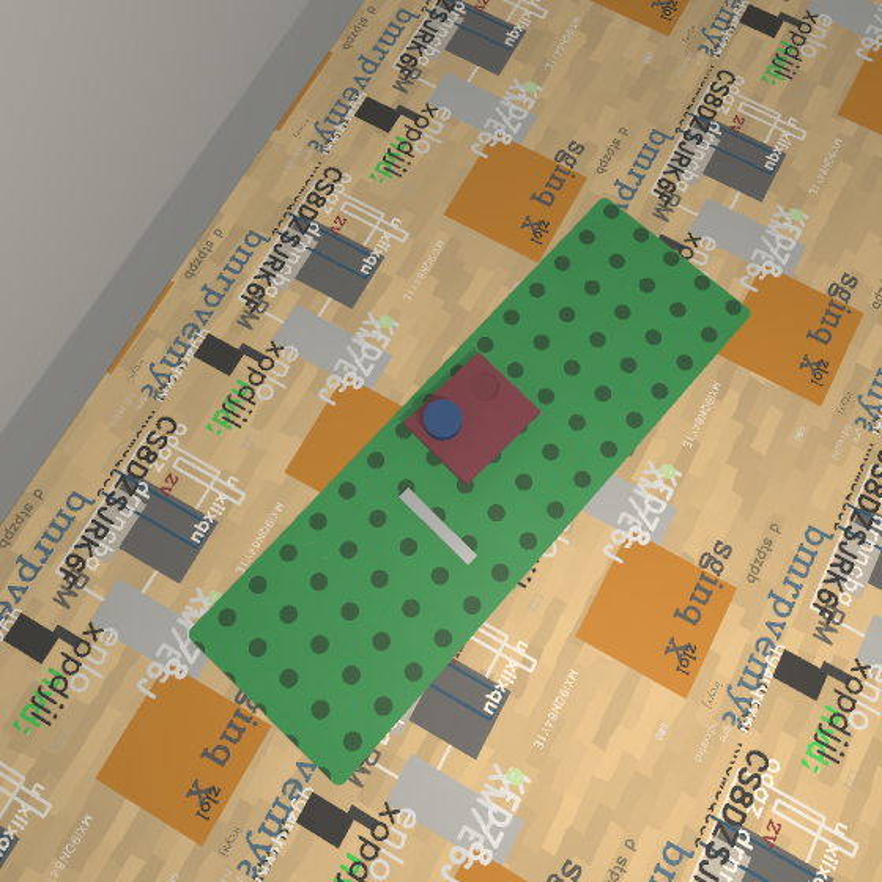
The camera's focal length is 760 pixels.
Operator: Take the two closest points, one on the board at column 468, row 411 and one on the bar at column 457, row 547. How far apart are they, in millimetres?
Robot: 44
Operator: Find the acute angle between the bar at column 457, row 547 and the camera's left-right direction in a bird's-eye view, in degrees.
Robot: 45
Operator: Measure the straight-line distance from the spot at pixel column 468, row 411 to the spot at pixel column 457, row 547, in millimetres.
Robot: 144
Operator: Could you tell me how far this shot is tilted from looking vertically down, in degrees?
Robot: 13
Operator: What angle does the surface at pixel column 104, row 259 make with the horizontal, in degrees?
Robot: 90
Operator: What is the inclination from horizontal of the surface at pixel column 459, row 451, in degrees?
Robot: 0
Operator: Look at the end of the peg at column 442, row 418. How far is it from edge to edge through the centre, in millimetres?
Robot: 41
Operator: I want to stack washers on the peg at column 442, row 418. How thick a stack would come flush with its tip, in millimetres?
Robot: 17
